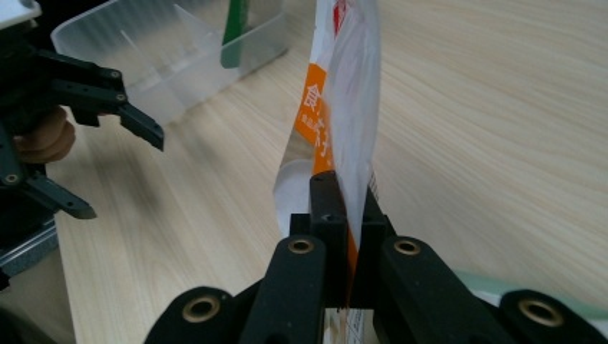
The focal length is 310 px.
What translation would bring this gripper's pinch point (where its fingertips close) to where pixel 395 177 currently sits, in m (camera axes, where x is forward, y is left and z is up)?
(0.140, -0.066, 0.005)

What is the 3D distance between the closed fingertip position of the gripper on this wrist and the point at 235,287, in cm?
14.6

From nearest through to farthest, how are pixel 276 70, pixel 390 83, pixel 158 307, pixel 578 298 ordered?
pixel 578 298, pixel 158 307, pixel 390 83, pixel 276 70

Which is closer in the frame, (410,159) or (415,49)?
(410,159)

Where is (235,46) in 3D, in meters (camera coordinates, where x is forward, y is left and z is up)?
(0.340, 0.073, 0.139)

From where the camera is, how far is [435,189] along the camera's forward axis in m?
0.24

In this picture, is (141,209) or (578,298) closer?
(578,298)

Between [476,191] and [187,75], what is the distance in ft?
0.96

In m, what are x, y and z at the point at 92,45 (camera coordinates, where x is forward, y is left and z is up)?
(0.371, 0.253, 0.154)

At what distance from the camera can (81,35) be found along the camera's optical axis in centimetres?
35.9

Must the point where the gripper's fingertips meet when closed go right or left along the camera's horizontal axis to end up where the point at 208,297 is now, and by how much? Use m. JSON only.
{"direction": "left", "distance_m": 0.027}

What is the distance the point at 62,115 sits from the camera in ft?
0.85

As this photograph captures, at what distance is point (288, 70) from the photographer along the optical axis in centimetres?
37.2

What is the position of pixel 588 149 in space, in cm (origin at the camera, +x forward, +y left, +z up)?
(23.1, -21.4, 1.7)

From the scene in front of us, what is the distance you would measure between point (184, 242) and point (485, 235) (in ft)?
0.74

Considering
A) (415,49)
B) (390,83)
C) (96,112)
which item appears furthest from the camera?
(415,49)

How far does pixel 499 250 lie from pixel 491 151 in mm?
85

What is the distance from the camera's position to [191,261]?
0.801 ft

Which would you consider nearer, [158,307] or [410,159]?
[158,307]

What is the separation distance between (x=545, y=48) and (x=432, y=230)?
0.24 m

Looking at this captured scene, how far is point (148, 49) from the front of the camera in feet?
1.35

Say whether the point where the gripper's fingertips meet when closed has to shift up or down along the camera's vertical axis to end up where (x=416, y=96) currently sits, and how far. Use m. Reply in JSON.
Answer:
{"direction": "up", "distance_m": 0.082}

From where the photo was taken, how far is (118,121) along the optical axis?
1.239ft

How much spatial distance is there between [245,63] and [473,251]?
11.88 inches

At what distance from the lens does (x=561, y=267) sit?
189 millimetres

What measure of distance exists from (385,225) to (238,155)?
0.803ft

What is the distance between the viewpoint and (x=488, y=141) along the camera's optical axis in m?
0.25
